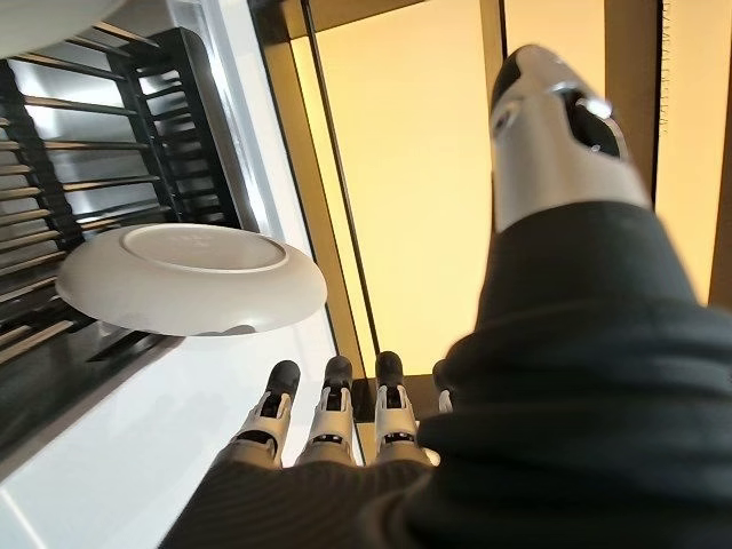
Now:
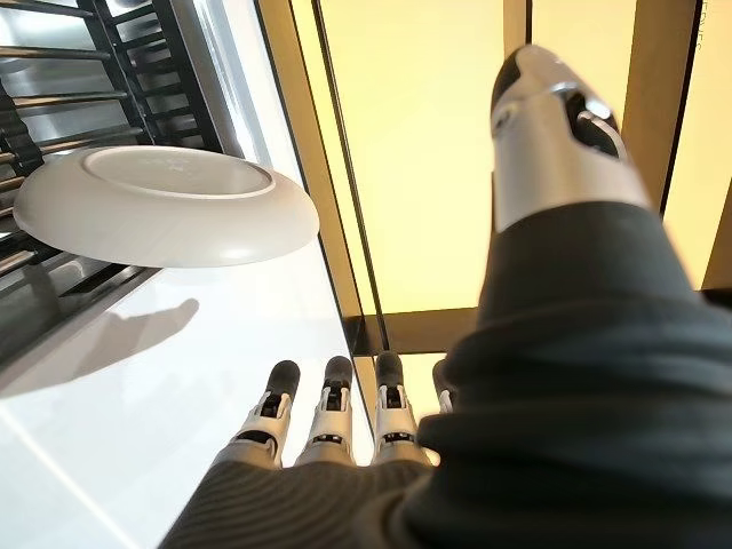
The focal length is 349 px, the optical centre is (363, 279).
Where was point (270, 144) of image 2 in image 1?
[283, 217]
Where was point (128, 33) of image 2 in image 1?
[165, 128]
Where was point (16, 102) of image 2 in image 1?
[65, 187]
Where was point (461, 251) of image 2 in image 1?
[462, 312]
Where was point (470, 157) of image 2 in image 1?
[466, 226]
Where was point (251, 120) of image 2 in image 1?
[266, 197]
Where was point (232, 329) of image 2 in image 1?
[241, 393]
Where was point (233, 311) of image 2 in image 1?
[243, 374]
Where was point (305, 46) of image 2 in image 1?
[316, 134]
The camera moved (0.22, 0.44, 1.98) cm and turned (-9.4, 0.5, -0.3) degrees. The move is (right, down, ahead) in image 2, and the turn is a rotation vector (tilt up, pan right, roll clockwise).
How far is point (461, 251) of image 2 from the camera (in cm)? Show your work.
In image 1: (462, 312)
Lens distortion: small
Corrected for the turn = (462, 312) rotated by (9.4, -0.5, 0.3) degrees = (458, 255)
Disparity in y = 255 − 251 = 4 px, too small to triangulate
Depth ≈ 54.0 cm
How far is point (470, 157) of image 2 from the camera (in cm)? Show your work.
In image 1: (466, 226)
Lens distortion: small
Corrected for the turn = (466, 226) rotated by (9.4, -0.5, 0.3) degrees = (467, 166)
Disparity in y = 166 − 157 = 9 px, too small to triangulate
Depth ≈ 46.5 cm
